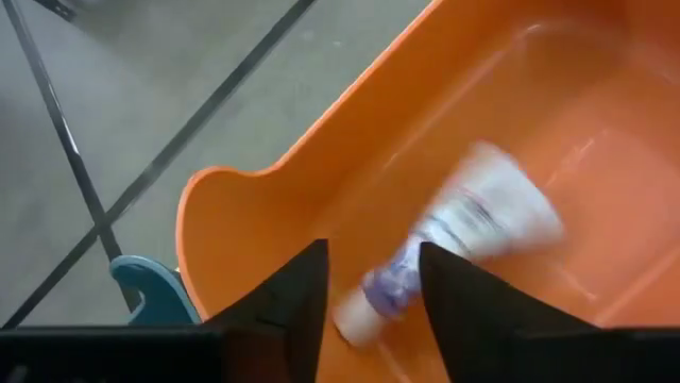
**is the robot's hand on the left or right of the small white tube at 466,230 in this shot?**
left

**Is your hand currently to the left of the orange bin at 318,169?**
no

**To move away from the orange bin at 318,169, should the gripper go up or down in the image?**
down

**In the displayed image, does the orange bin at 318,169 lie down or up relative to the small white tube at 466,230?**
up

